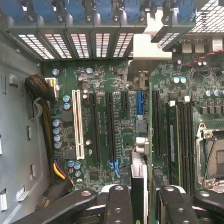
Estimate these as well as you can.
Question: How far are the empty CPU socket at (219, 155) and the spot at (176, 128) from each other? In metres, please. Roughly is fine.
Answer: ~0.09 metres

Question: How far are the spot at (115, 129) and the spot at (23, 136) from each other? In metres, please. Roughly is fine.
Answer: ~0.11 metres

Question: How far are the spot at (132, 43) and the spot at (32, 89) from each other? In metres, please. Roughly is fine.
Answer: ~0.10 metres

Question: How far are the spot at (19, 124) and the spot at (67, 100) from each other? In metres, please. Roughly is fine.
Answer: ~0.08 metres

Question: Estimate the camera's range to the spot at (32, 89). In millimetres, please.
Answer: ~191 millimetres

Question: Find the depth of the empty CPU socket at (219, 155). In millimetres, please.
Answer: ~272 millimetres

